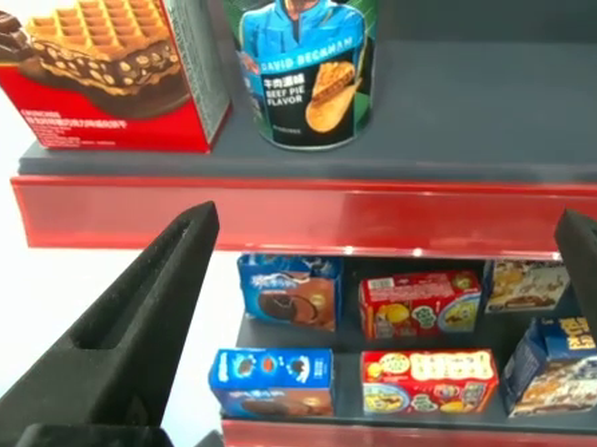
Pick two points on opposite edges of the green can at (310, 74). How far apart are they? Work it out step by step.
Physical size ~ 6.1 cm
Edge pixels: (242, 74), (372, 74)
Size in pixels = 372 - 242 = 130 px
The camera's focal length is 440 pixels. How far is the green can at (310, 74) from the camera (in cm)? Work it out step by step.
Distance from the camera = focal length * physical size / size in pixels = 440 * 6.1 / 130 = 20.6 cm
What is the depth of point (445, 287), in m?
0.531
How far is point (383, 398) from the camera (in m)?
0.480
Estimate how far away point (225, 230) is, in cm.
22.6
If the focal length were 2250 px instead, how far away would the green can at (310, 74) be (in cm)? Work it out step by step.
Distance from the camera = focal length * physical size / size in pixels = 2250 * 6.1 / 130 = 105.6 cm
